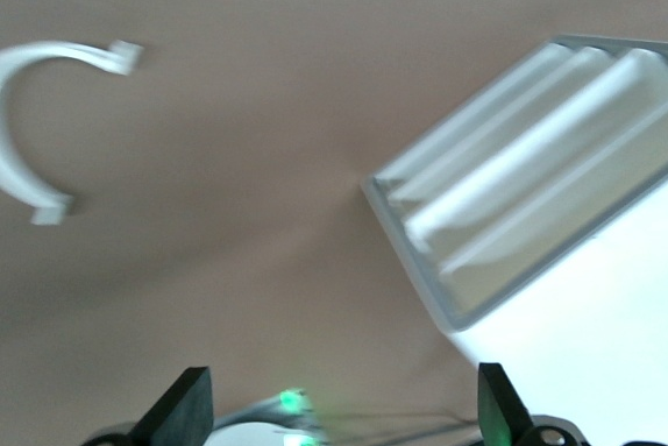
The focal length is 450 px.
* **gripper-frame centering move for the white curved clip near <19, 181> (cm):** 33.1 to the left, 6.0 up
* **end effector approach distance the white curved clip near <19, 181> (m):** 0.268
